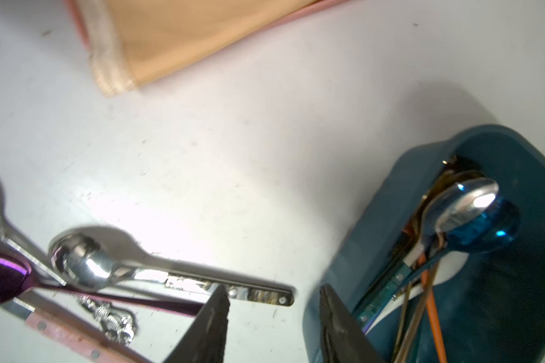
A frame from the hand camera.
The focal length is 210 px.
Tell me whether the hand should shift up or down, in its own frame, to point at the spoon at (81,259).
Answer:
down
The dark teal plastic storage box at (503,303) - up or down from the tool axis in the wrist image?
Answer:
down
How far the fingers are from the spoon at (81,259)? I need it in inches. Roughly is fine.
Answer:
around 7 inches
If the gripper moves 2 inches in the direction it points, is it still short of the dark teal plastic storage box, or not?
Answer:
yes
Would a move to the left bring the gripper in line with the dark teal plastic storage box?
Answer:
no
